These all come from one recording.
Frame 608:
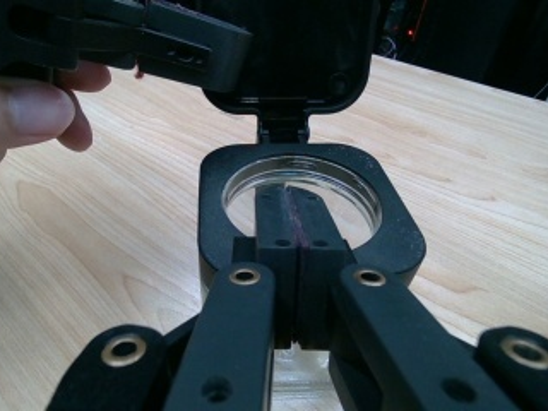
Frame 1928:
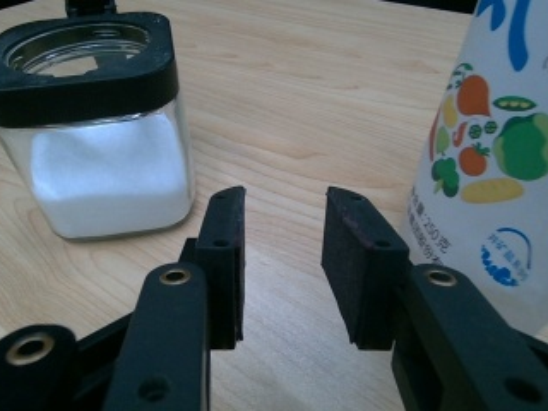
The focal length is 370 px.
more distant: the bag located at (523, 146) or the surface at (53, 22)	surface at (53, 22)
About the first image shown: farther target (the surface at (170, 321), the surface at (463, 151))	surface at (463, 151)
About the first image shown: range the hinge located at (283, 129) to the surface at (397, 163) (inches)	6.8
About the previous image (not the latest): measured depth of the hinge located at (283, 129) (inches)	6.6
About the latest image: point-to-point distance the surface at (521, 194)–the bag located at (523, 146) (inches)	0.6
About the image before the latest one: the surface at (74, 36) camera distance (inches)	3.9
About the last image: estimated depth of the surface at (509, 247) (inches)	4.6
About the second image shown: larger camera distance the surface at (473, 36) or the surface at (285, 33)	surface at (285, 33)
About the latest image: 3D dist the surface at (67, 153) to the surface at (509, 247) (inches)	6.2
